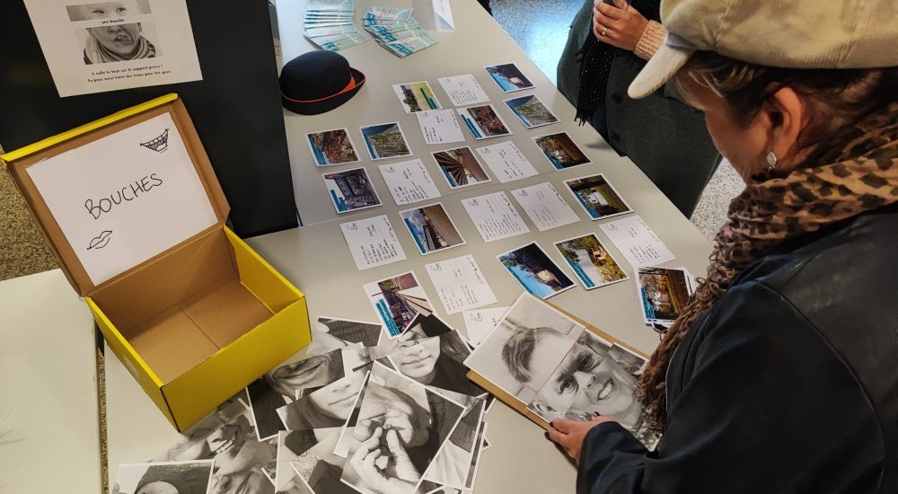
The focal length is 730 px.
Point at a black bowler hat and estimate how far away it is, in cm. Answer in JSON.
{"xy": [318, 83], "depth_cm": 208.0}
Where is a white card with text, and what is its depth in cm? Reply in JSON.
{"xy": [126, 196], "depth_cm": 143.6}
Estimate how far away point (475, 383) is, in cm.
149.2
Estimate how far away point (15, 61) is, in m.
1.301
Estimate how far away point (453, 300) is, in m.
1.641
